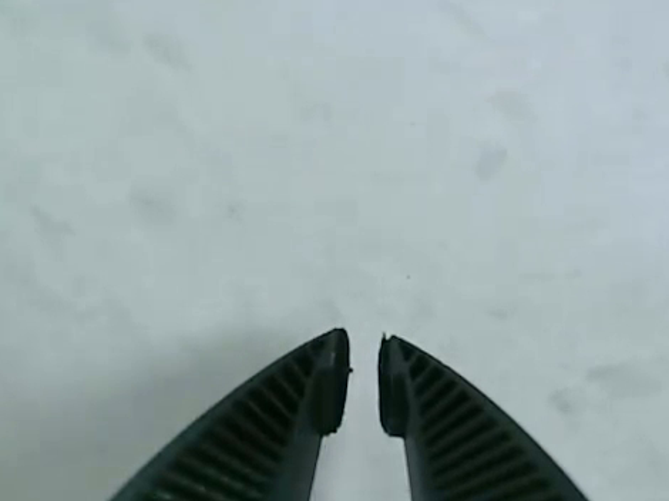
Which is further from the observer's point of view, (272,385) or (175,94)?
(175,94)

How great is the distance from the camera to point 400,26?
184 millimetres

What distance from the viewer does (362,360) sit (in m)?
0.176

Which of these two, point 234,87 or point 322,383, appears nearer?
point 322,383

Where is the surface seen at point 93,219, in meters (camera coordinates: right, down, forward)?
(-0.060, -0.007, 0.167)

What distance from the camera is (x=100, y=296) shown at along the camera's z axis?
168 mm

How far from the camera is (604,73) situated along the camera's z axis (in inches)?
7.49

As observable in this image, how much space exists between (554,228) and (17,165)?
0.144m

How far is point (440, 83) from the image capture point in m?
0.185

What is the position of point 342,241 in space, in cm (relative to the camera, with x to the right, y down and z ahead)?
(0.2, -0.3, 17.8)

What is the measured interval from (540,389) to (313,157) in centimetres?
9.3

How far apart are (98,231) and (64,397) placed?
0.140ft

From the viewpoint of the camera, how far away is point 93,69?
171 millimetres

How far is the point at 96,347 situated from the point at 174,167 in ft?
0.164

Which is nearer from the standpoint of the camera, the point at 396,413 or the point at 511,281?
the point at 396,413

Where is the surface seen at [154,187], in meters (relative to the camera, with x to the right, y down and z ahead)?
(-0.045, -0.016, 0.169)

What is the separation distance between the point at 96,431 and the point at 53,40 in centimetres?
9.8

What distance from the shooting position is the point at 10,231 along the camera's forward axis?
16.8cm

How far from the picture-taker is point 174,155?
17.0cm

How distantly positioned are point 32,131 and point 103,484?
0.293 ft

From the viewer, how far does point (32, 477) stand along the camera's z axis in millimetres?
163
